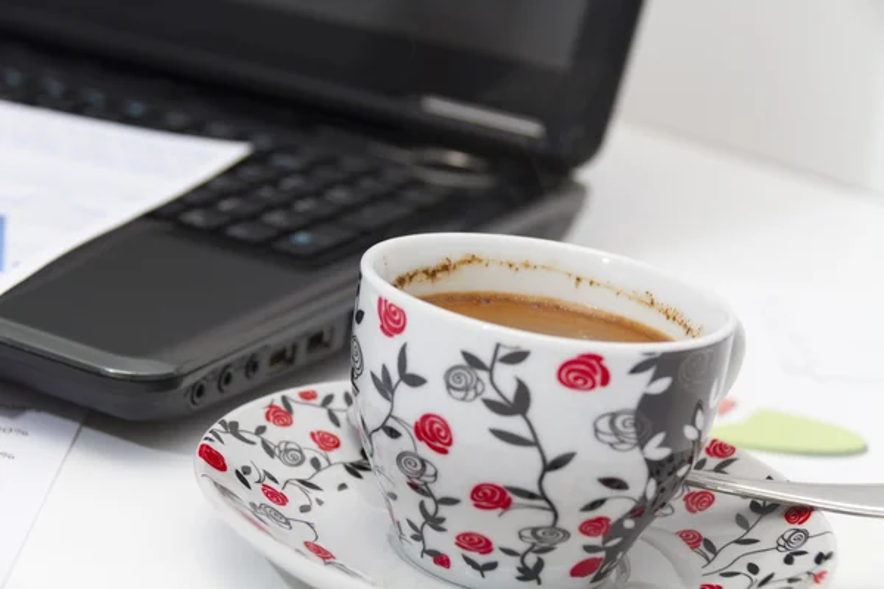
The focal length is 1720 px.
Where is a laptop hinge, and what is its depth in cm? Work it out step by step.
Pixel: (482, 117)
Opposite edges: (420, 102), (545, 131)
Size in the image = √((545 − 420)² + (131 − 102)²) = 128 px
True size ≈ 4.6 cm
Depth = focal length × true size / size in the image = 1720 × 4.6 / 128 = 61.8 cm
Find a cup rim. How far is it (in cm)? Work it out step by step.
Pixel: (539, 336)
Opposite edges: (360, 262), (737, 324)
Size in the image = √((737 − 360)² + (324 − 262)²) = 382 px
True size ≈ 9.1 cm
Depth = focal length × true size / size in the image = 1720 × 9.1 / 382 = 41.0 cm
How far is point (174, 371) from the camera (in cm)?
43.3
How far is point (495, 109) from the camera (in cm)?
62.0
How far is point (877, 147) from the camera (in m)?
0.804
